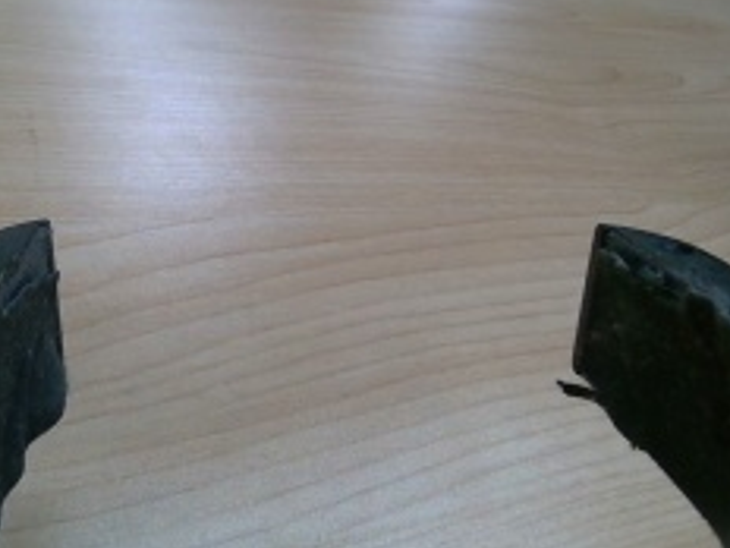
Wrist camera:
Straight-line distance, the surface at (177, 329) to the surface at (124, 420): 0.03 metres.
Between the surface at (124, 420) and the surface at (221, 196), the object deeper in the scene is the surface at (221, 196).
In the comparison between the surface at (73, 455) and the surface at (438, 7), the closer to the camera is the surface at (73, 455).
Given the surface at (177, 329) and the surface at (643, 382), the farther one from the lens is the surface at (177, 329).
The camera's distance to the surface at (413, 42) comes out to 0.30 metres.
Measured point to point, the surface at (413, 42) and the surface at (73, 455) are 0.23 metres apart.
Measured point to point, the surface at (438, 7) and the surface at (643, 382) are 0.28 metres apart.
